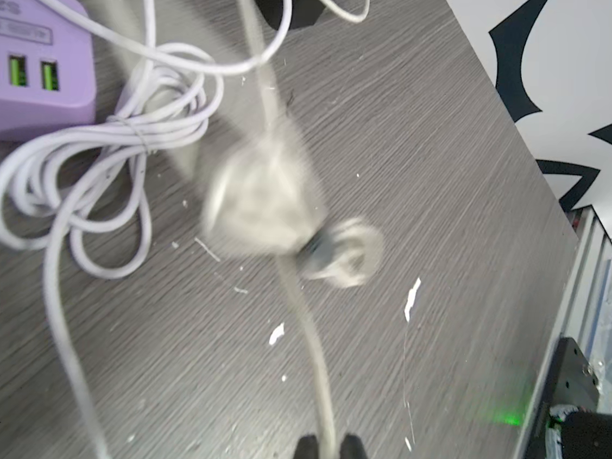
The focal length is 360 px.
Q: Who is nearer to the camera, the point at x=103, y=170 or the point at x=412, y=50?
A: the point at x=103, y=170
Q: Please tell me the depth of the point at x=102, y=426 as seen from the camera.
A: 14.7 centimetres
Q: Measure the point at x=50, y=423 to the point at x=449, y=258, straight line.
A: 27.1 centimetres
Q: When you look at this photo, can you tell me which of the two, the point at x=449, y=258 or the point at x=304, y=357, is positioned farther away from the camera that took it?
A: the point at x=449, y=258
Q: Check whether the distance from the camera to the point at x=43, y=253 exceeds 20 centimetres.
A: no
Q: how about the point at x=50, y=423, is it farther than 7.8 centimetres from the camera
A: yes
